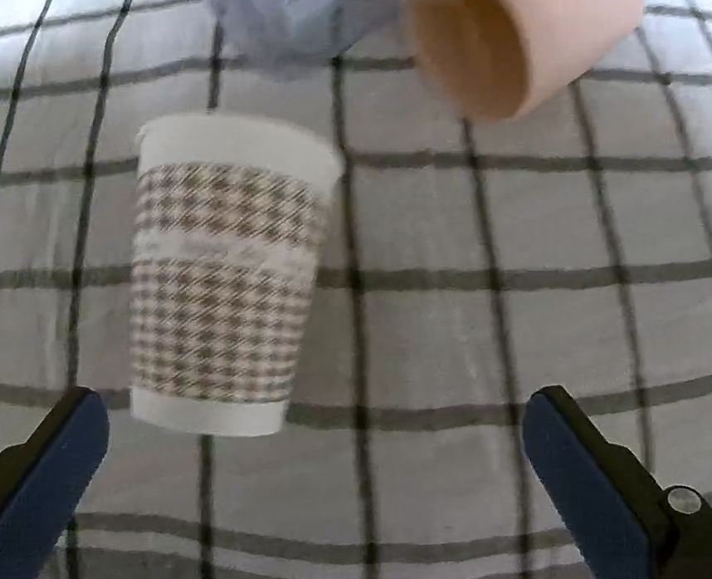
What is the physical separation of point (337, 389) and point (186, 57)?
0.569ft

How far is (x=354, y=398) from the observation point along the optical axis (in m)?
0.186

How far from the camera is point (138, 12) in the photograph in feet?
0.766

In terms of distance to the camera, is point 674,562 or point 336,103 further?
point 336,103

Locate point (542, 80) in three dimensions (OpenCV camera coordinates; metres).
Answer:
(0.069, -0.074, 0.166)

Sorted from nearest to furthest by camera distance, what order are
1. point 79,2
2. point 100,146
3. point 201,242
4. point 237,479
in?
1. point 201,242
2. point 237,479
3. point 100,146
4. point 79,2

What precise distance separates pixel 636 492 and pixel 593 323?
13.2cm

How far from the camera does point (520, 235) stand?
0.202 metres

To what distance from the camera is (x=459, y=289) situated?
196 millimetres

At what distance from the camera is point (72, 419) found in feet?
0.288

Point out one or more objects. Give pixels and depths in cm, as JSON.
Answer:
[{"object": "houndstooth paper cup", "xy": [227, 277], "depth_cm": 14.1}, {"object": "checked cloth", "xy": [555, 256], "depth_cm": 19.9}, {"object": "peach cup", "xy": [522, 27], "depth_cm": 15.1}]

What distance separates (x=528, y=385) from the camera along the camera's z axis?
187mm

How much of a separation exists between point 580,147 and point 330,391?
0.502 feet

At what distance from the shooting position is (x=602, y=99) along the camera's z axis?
21.9cm

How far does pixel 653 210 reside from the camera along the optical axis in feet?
0.670

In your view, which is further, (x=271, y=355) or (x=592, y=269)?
(x=592, y=269)

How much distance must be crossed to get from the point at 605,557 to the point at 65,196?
9.44 inches

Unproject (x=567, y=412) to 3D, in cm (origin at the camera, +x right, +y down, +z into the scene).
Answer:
(4.3, 2.5, 9.5)
